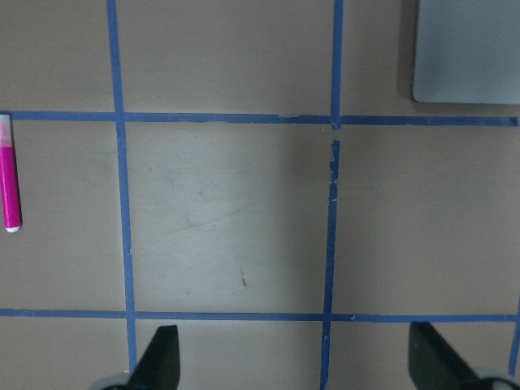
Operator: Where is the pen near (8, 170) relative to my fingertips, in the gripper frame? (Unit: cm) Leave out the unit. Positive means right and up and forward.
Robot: -29.8, 5.9, 26.9
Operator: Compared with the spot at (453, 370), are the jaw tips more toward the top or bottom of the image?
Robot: Top.
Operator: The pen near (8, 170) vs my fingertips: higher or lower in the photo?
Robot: Higher.
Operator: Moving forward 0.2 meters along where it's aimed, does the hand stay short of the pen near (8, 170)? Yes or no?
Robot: Yes.
